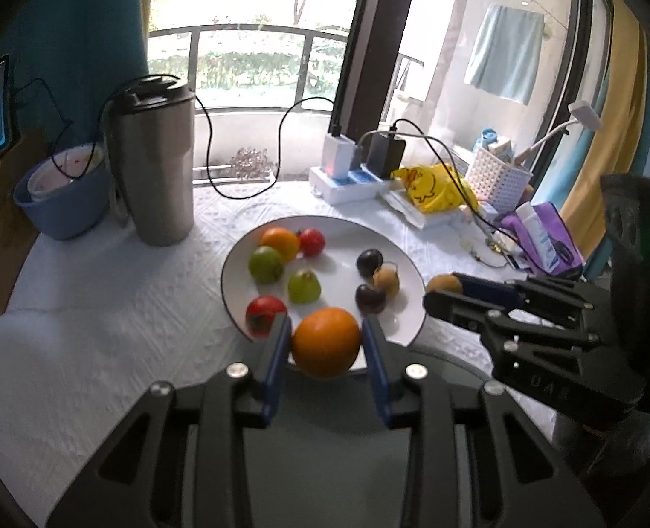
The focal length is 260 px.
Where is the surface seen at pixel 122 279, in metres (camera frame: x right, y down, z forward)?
(-0.199, 0.017, 0.201)

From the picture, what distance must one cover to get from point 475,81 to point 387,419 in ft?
5.911

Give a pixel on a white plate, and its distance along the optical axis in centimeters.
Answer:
(401, 258), 25.6 centimeters

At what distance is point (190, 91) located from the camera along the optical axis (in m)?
0.178

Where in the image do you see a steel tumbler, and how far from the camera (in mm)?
[154, 165], 182 mm

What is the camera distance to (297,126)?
1.584m

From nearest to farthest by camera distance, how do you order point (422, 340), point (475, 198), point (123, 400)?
point (123, 400), point (422, 340), point (475, 198)

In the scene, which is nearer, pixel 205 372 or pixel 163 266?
pixel 205 372

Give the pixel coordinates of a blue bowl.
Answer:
[58,199]

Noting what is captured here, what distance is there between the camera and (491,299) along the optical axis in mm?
148

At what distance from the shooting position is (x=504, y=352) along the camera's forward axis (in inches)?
3.52

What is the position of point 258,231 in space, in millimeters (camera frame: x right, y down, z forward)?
(-65, -32, 248)

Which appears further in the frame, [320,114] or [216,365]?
[320,114]

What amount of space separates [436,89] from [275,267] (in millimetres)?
2190

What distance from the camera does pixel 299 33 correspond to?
122.3 cm

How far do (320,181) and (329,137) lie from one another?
0.067 m

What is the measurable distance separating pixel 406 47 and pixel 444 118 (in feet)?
2.270

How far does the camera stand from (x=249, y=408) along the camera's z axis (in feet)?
0.224

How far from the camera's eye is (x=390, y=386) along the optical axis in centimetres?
7.4

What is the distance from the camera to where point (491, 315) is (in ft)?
0.375
